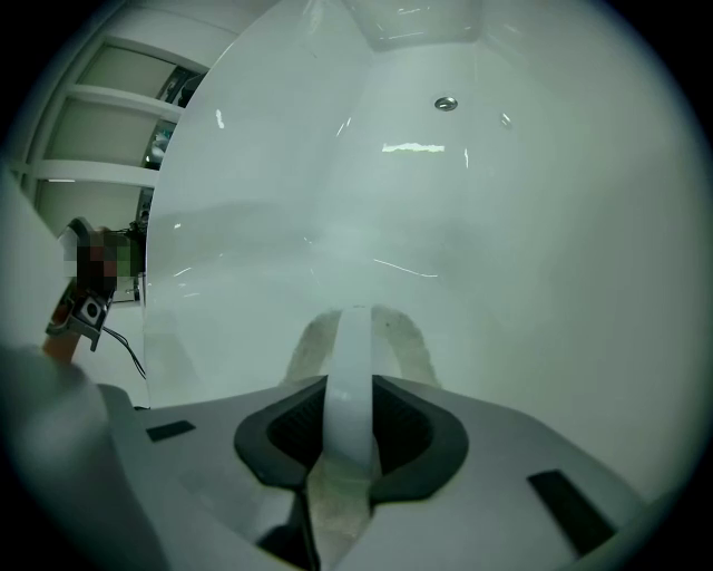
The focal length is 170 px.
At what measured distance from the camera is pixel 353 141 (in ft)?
1.44

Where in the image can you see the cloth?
(414, 341)

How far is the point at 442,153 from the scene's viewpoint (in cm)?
32.3
